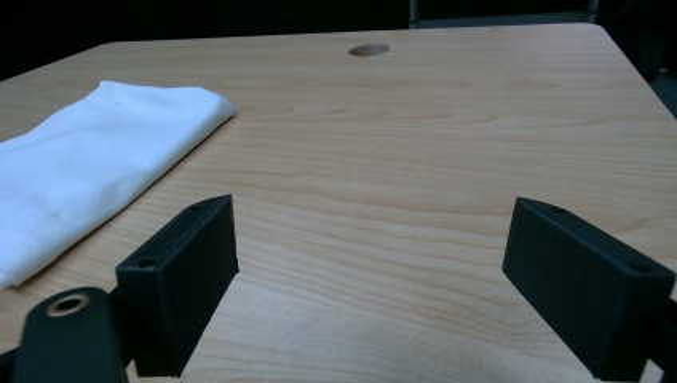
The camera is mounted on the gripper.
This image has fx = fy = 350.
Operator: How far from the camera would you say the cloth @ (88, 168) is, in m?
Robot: 0.229 m, roughly.
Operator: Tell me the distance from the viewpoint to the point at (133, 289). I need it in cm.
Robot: About 6.2 cm from the camera.
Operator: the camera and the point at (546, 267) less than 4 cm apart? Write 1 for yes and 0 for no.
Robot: 0
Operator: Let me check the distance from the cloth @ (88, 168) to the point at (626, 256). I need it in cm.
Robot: Best guess: 27.6 cm.
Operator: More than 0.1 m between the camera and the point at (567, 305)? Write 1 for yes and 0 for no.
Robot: 0
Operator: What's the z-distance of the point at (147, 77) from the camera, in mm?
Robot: The camera is 451 mm from the point at (147, 77).
